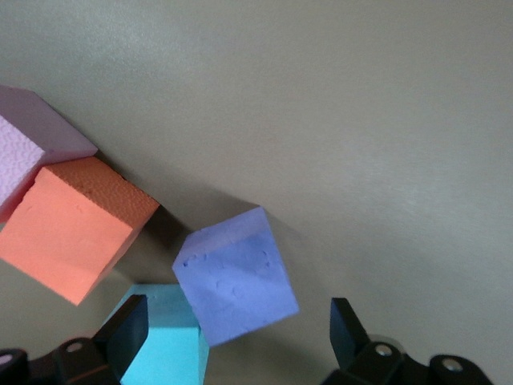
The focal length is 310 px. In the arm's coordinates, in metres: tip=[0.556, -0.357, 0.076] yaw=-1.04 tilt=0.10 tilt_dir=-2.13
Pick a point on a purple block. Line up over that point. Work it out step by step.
Purple block: at (236, 274)
Where the gripper would land: (240, 291)
Gap right in the picture ≈ -0.002 m
Gap up in the picture ≈ 0.012 m
Picture right, in the arm's axes = (cos(yaw), sin(yaw)) = (cos(-1.04), sin(-1.04)) = (0.506, -0.862)
Picture up, in the arm's axes = (-sin(yaw), cos(yaw)) = (0.862, 0.506)
Move = gap right × picture right + gap up × picture up = -0.002 × (0.506, -0.862) + 0.012 × (0.862, 0.506) = (0.009, 0.008) m
Goal = tip + move = (0.556, -0.357) + (0.009, 0.008) = (0.565, -0.349) m
Length of the move = √(0.009² + 0.008²) = 0.012 m
Already lined up (within 0.02 m)? 0.012 < 0.02, so yes
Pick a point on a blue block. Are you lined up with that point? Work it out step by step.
Blue block: at (159, 341)
Where the gripper would land: (240, 291)
Gap right in the picture ≈ -0.051 m
Gap up in the picture ≈ -0.032 m
Picture right, in the arm's axes = (cos(yaw), sin(yaw)) = (cos(-1.04), sin(-1.04)) = (0.506, -0.862)
Picture up, in the arm's axes = (-sin(yaw), cos(yaw)) = (0.862, 0.506)
Move = gap right × picture right + gap up × picture up = -0.051 × (0.506, -0.862) + (-0.032) × (0.862, 0.506) = (-0.053, 0.028) m
Goal = tip + move = (0.556, -0.357) + (-0.053, 0.028) = (0.503, -0.329) m
Length of the move = √((-0.053)² + 0.028²) = 0.060 m
Lined up (within 0.02 m)? 0.060 ≥ 0.02, so no
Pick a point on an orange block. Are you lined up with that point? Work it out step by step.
Orange block: at (69, 237)
Where the gripper would land: (240, 291)
Gap right in the picture ≈ -0.098 m
Gap up in the picture ≈ 0.038 m
Picture right, in the arm's axes = (cos(yaw), sin(yaw)) = (cos(-1.04), sin(-1.04)) = (0.506, -0.862)
Picture up, in the arm's axes = (-sin(yaw), cos(yaw)) = (0.862, 0.506)
Move = gap right × picture right + gap up × picture up = -0.098 × (0.506, -0.862) + 0.038 × (0.862, 0.506) = (-0.017, 0.104) m
Goal = tip + move = (0.556, -0.357) + (-0.017, 0.104) = (0.539, -0.253) m
Length of the move = √((-0.017)² + 0.104²) = 0.105 m
Lined up (within 0.02 m)? 0.105 ≥ 0.02, so no
